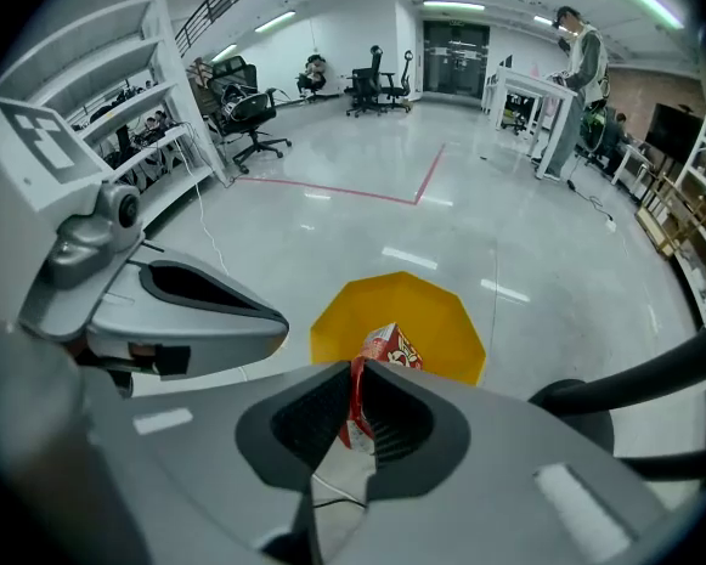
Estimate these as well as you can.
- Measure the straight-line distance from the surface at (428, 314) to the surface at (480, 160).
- 157 centimetres
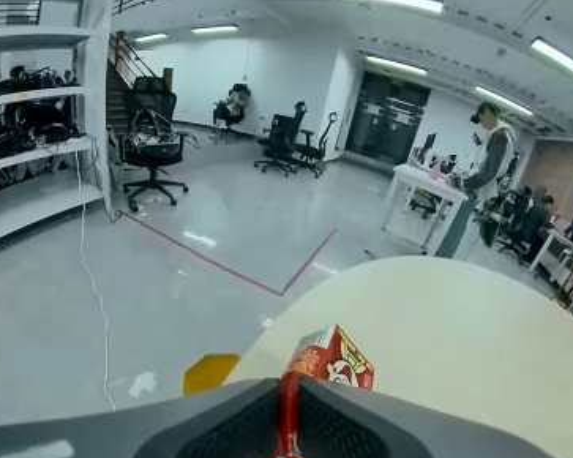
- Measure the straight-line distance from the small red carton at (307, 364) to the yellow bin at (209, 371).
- 70 centimetres
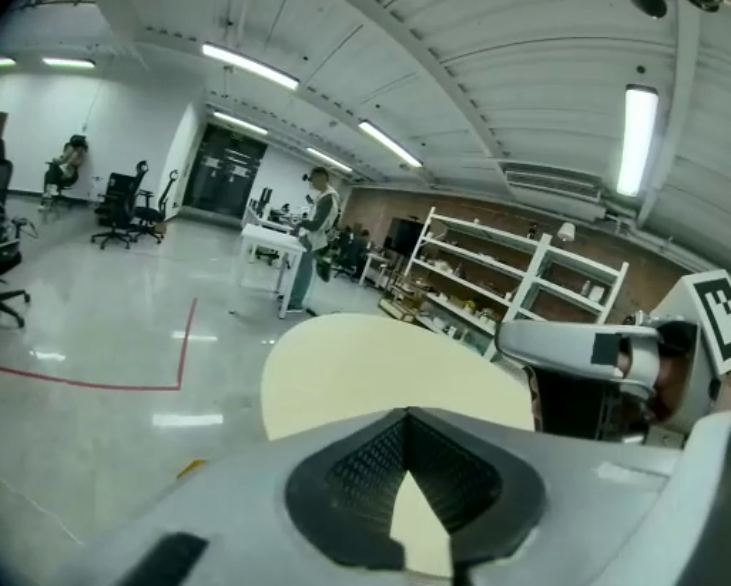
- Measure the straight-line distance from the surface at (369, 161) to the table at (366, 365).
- 562 centimetres
